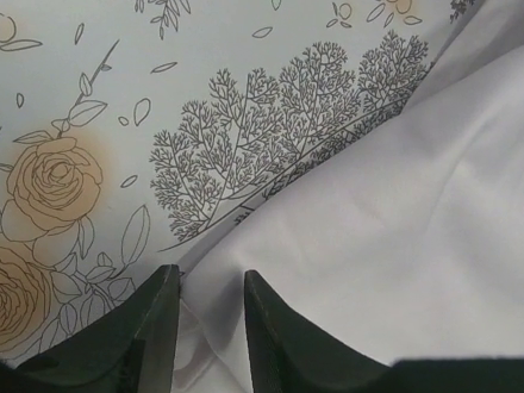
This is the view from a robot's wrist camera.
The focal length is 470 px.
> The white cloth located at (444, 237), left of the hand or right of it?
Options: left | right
right
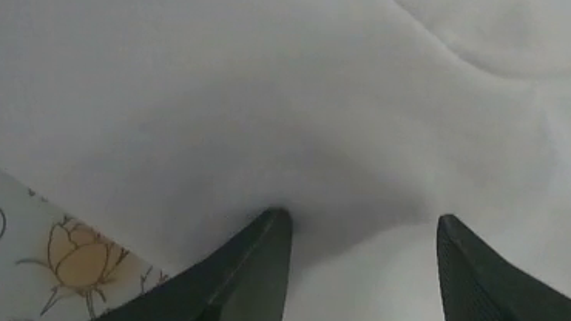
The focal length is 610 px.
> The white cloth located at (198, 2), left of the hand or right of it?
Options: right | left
left
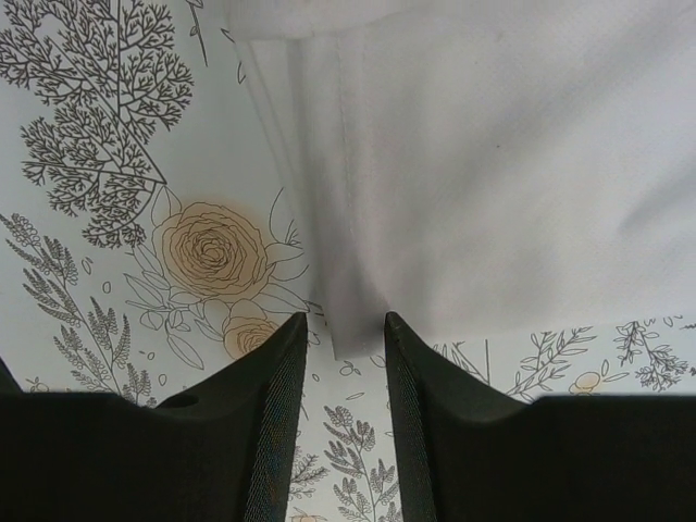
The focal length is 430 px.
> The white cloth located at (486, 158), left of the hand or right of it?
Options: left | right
right
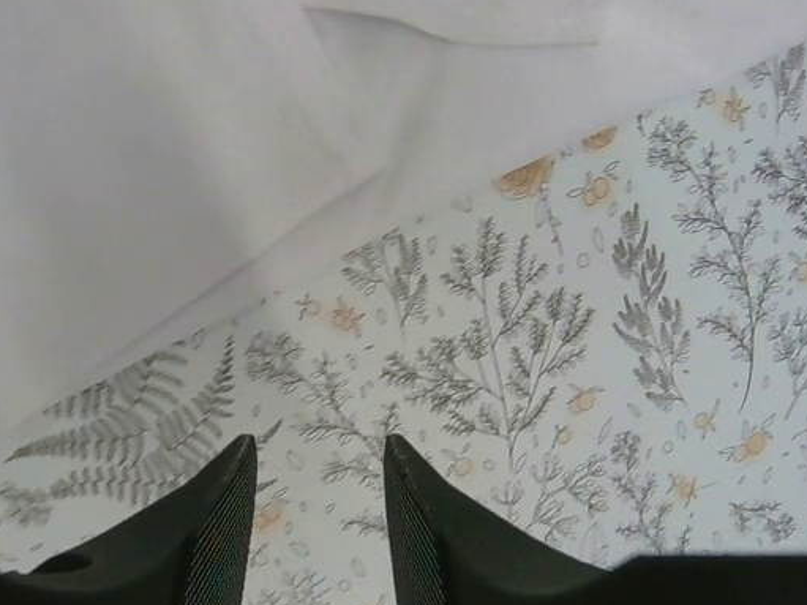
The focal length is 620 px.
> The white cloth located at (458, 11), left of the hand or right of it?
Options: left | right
right
